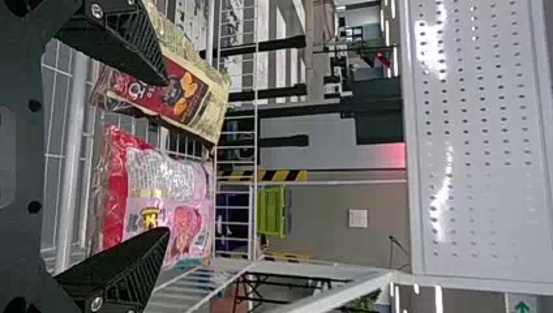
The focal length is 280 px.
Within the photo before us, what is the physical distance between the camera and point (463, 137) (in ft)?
1.357

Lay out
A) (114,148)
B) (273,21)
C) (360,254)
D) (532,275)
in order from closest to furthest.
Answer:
(114,148)
(532,275)
(360,254)
(273,21)

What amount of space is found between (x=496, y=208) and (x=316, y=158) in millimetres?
1770

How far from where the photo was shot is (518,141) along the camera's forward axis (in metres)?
0.397

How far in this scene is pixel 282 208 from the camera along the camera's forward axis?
186.0cm

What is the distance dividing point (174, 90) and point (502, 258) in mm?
501

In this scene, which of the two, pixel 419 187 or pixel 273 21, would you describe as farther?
pixel 273 21

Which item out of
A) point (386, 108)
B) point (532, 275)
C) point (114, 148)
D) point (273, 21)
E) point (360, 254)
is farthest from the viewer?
point (273, 21)

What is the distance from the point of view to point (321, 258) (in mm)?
2071

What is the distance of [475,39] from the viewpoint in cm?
42.7

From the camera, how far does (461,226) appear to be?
402mm

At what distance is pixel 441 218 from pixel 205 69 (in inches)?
16.13

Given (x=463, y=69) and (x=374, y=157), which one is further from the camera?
(x=374, y=157)

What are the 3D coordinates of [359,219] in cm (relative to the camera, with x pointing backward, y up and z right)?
(-200.7, -45.8, 55.7)

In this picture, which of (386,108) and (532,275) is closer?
(532,275)

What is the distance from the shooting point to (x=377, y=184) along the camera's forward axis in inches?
78.79

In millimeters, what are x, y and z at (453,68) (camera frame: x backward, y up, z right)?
(-428, 132, 263)

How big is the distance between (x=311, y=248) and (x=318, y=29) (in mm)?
6420

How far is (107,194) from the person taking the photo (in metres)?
0.270

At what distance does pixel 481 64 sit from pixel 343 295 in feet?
1.270

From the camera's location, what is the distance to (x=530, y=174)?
1.278 feet

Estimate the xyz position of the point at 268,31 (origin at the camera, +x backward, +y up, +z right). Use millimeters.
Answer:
(-3769, 1647, -170)

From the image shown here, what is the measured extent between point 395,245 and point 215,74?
188.4 centimetres
